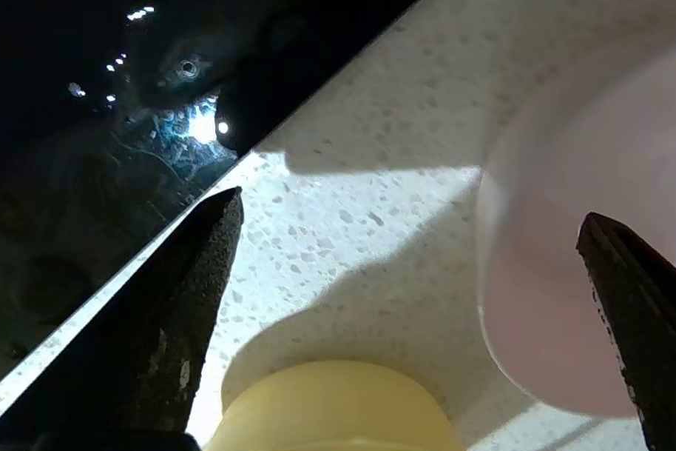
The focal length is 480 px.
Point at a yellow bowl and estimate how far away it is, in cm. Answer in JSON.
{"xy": [335, 420], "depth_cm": 16.3}
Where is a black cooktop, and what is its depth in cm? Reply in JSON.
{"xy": [95, 79], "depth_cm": 13.0}
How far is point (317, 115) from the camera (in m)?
0.148
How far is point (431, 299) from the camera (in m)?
0.192
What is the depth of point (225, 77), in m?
0.134
